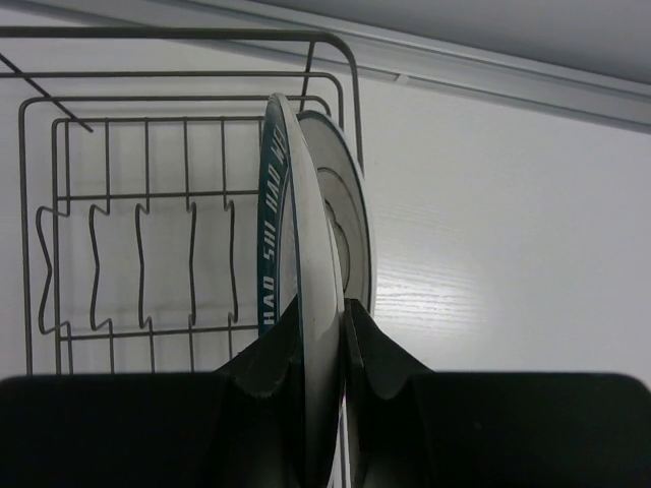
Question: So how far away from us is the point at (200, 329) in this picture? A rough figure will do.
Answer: About 13 inches.

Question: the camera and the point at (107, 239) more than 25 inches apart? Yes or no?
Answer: No.

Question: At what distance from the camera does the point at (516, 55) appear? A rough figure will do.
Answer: About 15 inches.

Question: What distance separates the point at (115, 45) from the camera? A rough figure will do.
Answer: About 13 inches.

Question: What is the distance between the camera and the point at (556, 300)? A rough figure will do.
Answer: About 15 inches.

